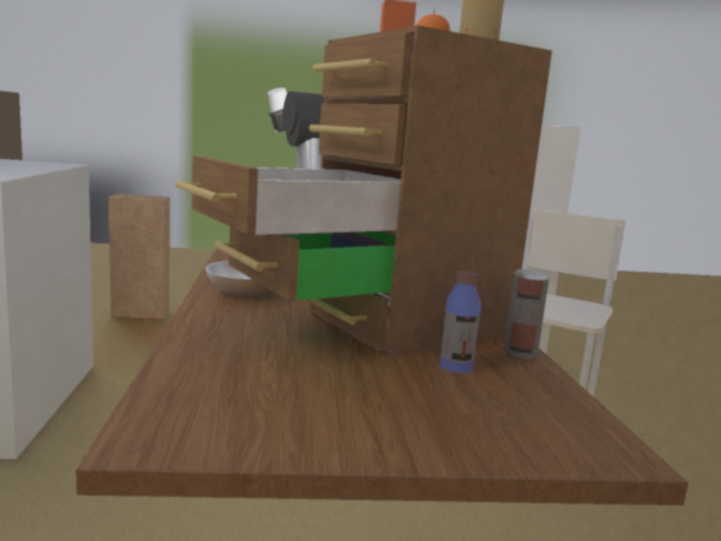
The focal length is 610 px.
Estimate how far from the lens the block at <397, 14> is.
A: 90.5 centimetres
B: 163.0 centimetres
A: 90.5 centimetres
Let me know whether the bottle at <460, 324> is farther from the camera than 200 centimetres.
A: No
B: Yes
A: No
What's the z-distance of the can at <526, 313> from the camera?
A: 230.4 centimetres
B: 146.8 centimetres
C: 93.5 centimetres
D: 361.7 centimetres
C: 93.5 centimetres
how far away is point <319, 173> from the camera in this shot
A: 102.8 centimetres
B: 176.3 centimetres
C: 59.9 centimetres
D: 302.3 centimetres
A: 102.8 centimetres
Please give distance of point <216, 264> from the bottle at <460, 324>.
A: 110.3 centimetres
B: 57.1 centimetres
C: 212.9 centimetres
B: 57.1 centimetres
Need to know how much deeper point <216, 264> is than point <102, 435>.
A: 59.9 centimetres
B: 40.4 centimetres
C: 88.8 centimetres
A: 59.9 centimetres
